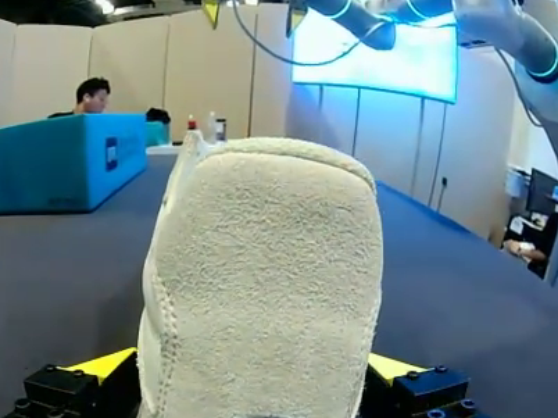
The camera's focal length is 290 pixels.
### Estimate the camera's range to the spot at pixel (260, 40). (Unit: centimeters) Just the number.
199.8

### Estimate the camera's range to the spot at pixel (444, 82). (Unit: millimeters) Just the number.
1372

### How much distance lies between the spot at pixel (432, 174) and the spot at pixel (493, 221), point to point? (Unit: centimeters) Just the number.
93.5

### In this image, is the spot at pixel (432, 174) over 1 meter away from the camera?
yes

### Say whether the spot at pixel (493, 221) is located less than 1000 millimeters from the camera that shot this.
no

